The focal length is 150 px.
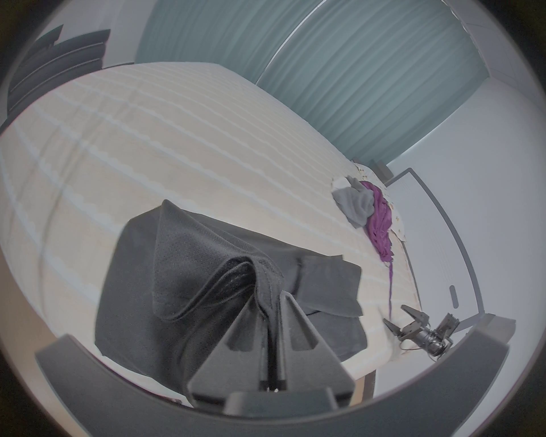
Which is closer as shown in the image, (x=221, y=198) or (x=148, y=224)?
(x=148, y=224)

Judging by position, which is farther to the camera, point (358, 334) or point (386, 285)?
point (386, 285)

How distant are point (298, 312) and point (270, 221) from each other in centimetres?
20.7

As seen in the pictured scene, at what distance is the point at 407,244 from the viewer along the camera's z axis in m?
0.936

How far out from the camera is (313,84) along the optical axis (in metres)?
1.048

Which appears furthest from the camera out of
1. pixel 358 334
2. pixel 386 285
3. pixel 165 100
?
pixel 386 285

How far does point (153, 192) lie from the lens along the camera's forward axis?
16.8 centimetres

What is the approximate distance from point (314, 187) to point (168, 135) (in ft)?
1.338

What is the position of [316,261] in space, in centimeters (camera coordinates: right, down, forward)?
(7.8, 7.6, 25.4)

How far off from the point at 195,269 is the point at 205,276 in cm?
1.4

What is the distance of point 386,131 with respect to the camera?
120.3 centimetres

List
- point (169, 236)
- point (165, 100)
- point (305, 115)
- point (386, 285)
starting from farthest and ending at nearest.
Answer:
point (305, 115) > point (386, 285) > point (165, 100) > point (169, 236)

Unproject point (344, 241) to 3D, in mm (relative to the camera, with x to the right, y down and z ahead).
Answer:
(207, 67, 398)

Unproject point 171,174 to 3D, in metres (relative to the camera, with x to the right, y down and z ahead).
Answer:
(-0.157, -0.068, 0.196)

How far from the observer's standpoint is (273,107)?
734 mm

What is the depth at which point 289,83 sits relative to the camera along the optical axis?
42.03 inches

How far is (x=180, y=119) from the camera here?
0.855 feet

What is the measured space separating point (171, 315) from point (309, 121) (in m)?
1.710

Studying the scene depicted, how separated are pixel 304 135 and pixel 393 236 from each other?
0.945 meters

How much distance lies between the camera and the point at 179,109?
274 mm

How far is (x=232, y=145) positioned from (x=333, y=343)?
44.0 cm

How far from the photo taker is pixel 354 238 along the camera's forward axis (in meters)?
0.451

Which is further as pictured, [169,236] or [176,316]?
[169,236]
